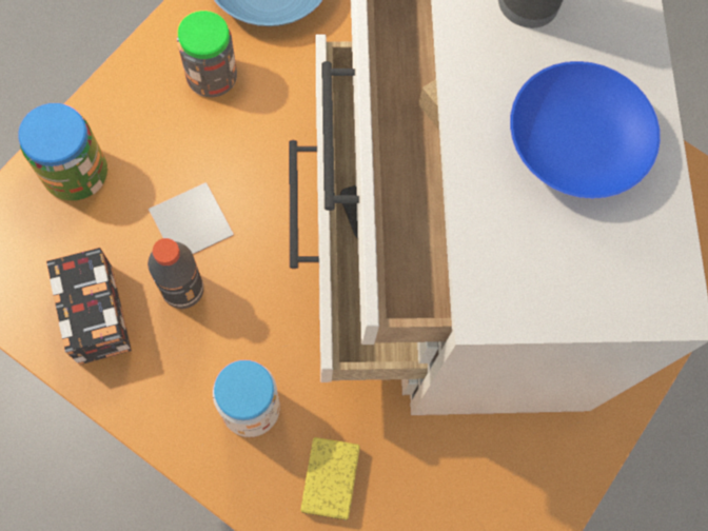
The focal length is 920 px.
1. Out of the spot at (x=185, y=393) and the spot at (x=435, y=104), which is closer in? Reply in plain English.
Of the spot at (x=435, y=104) and the spot at (x=185, y=393), the one nearer the lens is the spot at (x=435, y=104).
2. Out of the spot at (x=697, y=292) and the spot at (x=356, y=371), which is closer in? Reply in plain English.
Of the spot at (x=356, y=371) and the spot at (x=697, y=292), the one nearer the lens is the spot at (x=697, y=292).
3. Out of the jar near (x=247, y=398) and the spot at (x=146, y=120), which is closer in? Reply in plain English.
Of the spot at (x=146, y=120) and the jar near (x=247, y=398), the one nearer the lens is the jar near (x=247, y=398).
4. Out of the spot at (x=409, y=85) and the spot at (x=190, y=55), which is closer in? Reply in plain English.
Of the spot at (x=190, y=55) and the spot at (x=409, y=85), the one nearer the lens is the spot at (x=409, y=85).
